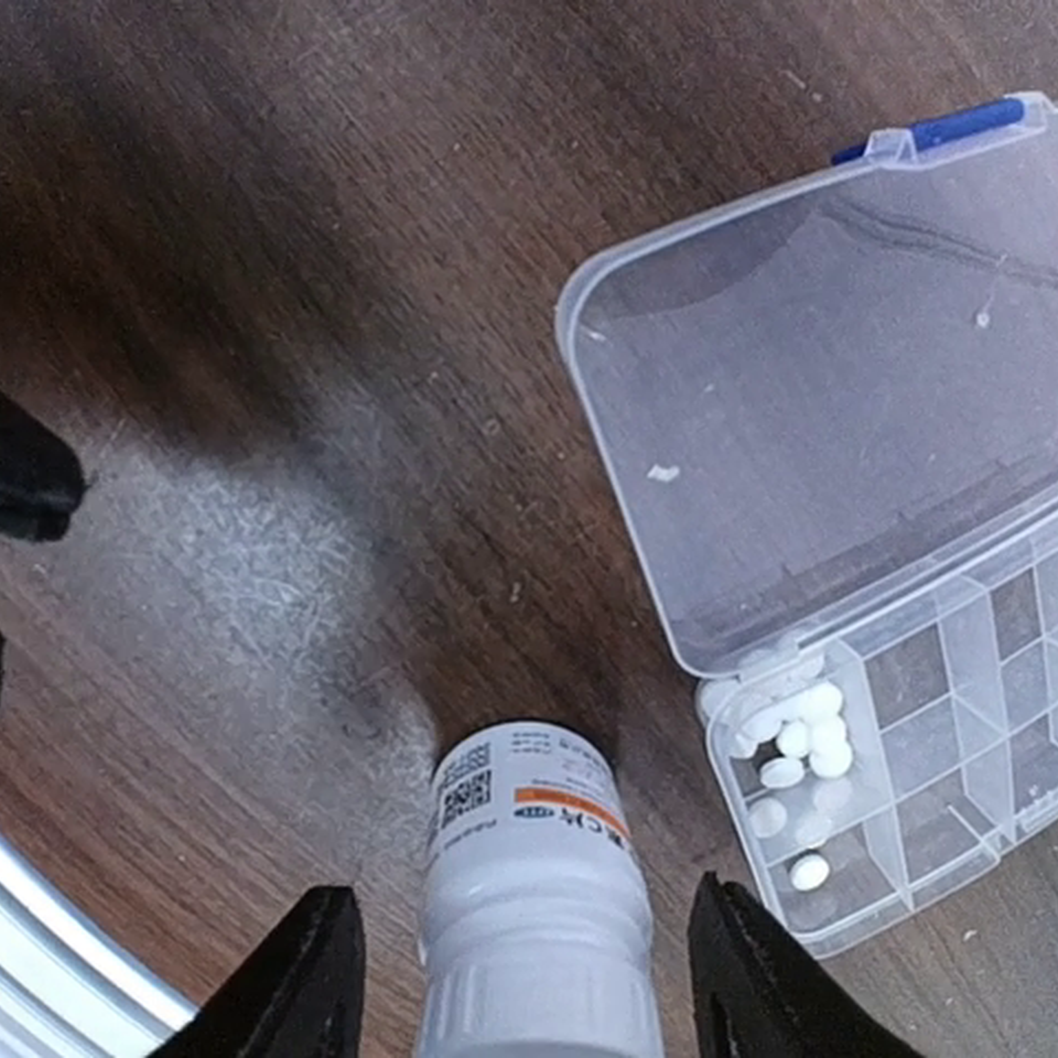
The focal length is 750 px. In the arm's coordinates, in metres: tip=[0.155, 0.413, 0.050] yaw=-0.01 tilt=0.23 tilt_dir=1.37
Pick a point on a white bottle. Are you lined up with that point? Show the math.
White bottle: at (536, 915)
Spot straight below the gripper: (517, 791)
Offset right in the picture ≈ 0.001 m
Offset up in the picture ≈ 0.011 m (measured in the arm's xy plane; from this camera angle, the point appears below the landing spot)
Picture right, in the arm's axes = (cos(yaw), sin(yaw)) = (cos(-0.01), sin(-0.01)) = (1.000, -0.010)
Picture up, in the arm's axes = (-sin(yaw), cos(yaw)) = (0.010, 1.000)
Move = offset right * picture right + offset up * picture up = 0.001 * (1.000, -0.010) + 0.011 * (0.010, 1.000) = (0.001, 0.011) m
New position = tip + move = (0.155, 0.413) + (0.001, 0.011) = (0.156, 0.424) m
Distance to move = sqrt(0.001^2 + 0.011^2) = 0.011 m
Lined up (within 0.02 m)? 0.011 < 0.02, so yes
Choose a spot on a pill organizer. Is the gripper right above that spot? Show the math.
Pill organizer: at (893, 391)
Spot straight below the gripper: (517, 791)
Offset right in the picture ≈ 0.065 m
Offset up in the picture ≈ 0.070 m
Picture right, in the arm's axes = (cos(yaw), sin(yaw)) = (cos(-0.01), sin(-0.01)) = (1.000, -0.010)
Picture up, in the arm's axes = (-sin(yaw), cos(yaw)) = (0.010, 1.000)
Move = offset right * picture right + offset up * picture up = 0.065 * (1.000, -0.010) + 0.070 * (0.010, 1.000) = (0.066, 0.069) m
New position = tip + move = (0.155, 0.413) + (0.066, 0.069) = (0.221, 0.482) m
Distance to move = sqrt(0.066^2 + 0.069^2) = 0.095 m
Lined up (within 0.02 m)? 0.095 >= 0.02, so no
